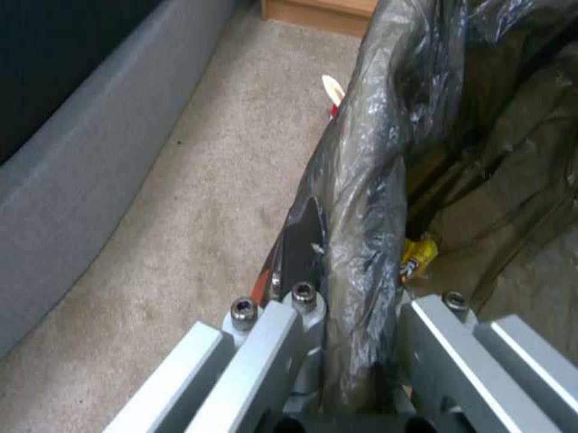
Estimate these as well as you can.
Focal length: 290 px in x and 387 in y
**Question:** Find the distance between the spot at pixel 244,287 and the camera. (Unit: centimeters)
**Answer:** 52.5

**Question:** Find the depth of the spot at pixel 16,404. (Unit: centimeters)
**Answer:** 44.4

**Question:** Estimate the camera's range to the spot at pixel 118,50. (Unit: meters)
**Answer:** 0.486

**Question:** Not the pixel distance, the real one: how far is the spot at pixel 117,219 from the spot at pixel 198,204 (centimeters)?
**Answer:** 15.9

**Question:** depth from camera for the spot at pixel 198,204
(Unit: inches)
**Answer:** 23.8

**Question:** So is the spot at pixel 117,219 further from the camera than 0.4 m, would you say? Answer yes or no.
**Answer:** yes

